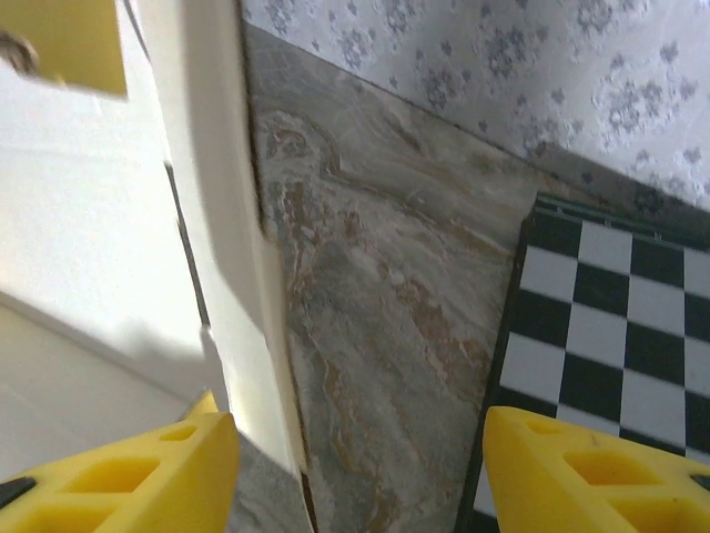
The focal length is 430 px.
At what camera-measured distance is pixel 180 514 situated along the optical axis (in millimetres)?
67

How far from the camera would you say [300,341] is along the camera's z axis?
0.355 m

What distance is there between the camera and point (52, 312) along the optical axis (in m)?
0.194

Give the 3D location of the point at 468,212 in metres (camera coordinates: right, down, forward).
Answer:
(0.108, -0.052, 0.418)

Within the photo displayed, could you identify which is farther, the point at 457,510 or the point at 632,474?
the point at 457,510

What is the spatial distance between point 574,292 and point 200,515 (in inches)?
12.62

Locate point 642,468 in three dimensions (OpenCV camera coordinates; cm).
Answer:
(4.4, 3.1, 6.6)

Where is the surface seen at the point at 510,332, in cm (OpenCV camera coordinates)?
(11.2, 4.8, 31.4)

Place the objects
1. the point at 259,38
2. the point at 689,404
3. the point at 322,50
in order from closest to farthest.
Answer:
1. the point at 689,404
2. the point at 322,50
3. the point at 259,38

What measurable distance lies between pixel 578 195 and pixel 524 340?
0.196 meters

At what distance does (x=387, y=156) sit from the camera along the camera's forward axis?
0.456 meters

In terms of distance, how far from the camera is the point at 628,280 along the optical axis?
0.333m

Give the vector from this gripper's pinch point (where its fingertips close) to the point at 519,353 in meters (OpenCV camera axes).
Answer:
(0.115, 0.026, 0.213)

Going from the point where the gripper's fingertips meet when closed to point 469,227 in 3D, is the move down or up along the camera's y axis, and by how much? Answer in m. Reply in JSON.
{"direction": "up", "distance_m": 0.073}

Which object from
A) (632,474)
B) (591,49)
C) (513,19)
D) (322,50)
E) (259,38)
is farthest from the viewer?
(259,38)

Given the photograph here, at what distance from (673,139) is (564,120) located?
3.45 inches

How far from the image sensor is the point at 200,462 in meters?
0.075

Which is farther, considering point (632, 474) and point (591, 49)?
point (591, 49)

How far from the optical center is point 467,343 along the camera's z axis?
0.352 meters

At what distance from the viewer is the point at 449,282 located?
380 mm

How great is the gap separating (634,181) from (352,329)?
0.951 feet

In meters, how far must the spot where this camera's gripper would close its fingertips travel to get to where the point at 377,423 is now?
0.243

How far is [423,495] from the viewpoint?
0.298 metres

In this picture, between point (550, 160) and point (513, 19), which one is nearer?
point (513, 19)

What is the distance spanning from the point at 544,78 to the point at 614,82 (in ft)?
0.185

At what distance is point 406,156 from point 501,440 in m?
0.401

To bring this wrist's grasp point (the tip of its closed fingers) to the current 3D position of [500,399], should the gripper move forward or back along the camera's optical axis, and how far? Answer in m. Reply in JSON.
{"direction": "forward", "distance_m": 0.197}
